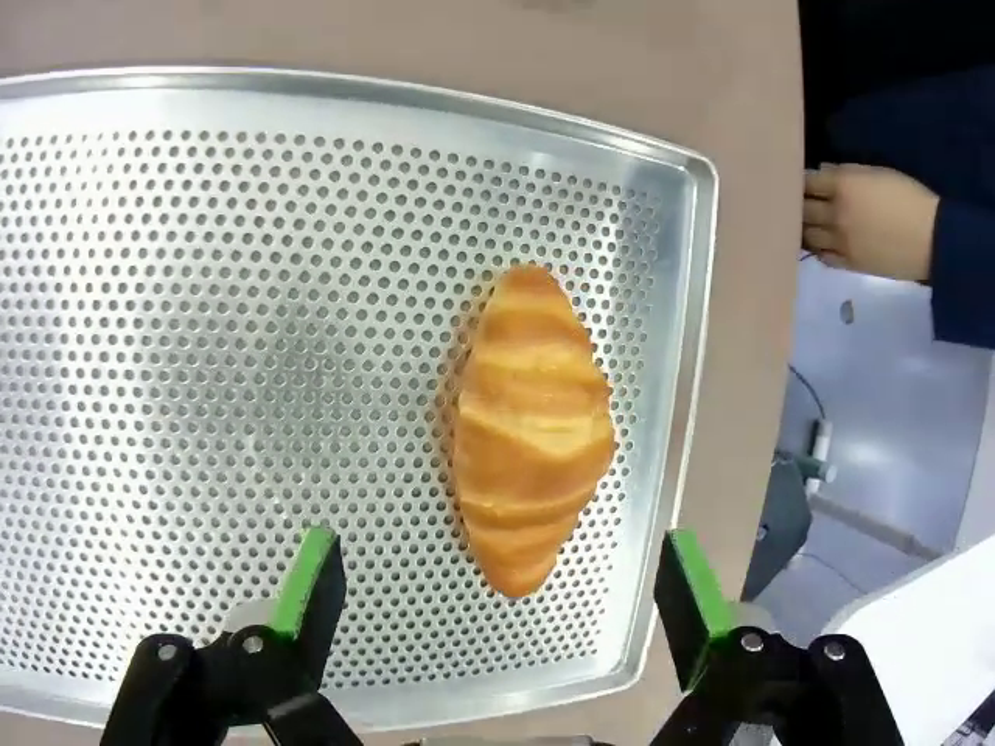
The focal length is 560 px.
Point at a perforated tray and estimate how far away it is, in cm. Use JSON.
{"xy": [254, 257], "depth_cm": 20.8}
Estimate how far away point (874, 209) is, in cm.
38.1
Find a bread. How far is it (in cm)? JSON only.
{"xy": [534, 435], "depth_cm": 20.8}
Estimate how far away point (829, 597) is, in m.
1.714
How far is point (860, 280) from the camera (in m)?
1.584
